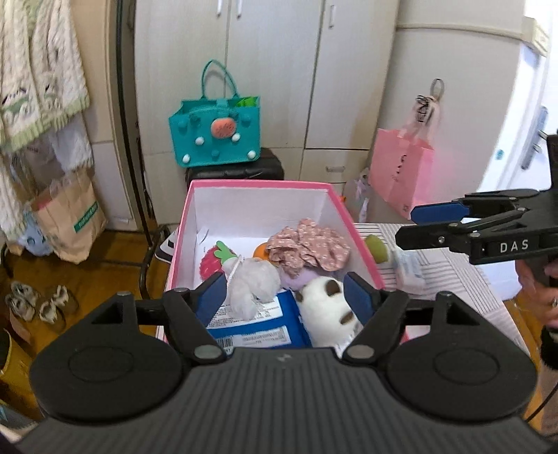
Which has the larger depth value, the blue packet near (255, 325) or the teal bag near (216, 136)?

The teal bag is deeper.

Estimate the depth separation of the surface at (321, 142) relative to the striped table near (464, 276).

Around 72.7cm deeper.

Guess how far the floral pink cloth near (310, 244) is from the lens.

Its depth is about 31.4cm.

How far would I have to move to get from the small white packet near (410, 267) to the green soft ball near (377, 246) in a straight line?

It comes to 6.8cm.

Where along the depth axis is the small white packet near (410, 267), counting from the camera?

It's roughly 38.8cm from the lens.

What distance separates the surface at (211, 353) from the camera?

I'd estimate 5.9cm.

Please verify whether the lens is less than 53cm from the pink paper bag near (401, 175). Yes or no?

no

From the camera, how far is the red strawberry toy near (211, 262)?

Approximately 32.9cm.

